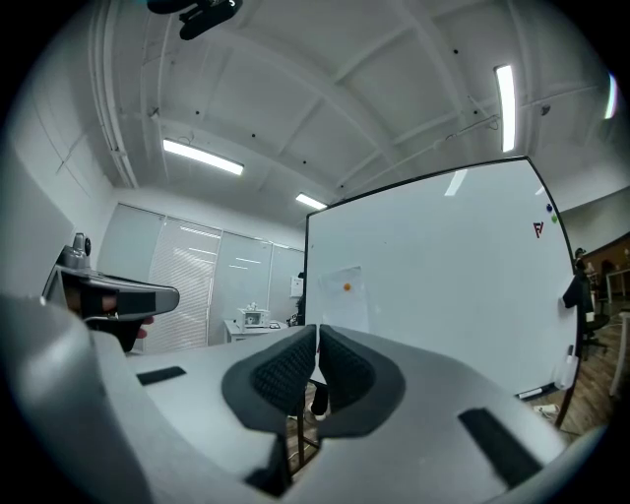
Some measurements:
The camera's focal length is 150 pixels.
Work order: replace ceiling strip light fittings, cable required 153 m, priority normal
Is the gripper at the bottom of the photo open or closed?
The gripper is closed, or very nearly so.
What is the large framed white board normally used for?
It is normally used for writing and drawing with dry-erase markers.
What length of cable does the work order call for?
The work order calls for 153 m of cable.
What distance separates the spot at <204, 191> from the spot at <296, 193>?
219 cm
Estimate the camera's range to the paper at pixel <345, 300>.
62 cm
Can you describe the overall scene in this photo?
This is a fisheye view of an indoor room with a pale ceiling, bright strip lights and a large board on the right. Glass panels, some with blinds behind them, line the back on the left. The grey and black parts of a gripper fill the lower part of the view.
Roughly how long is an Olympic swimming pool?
50 metres
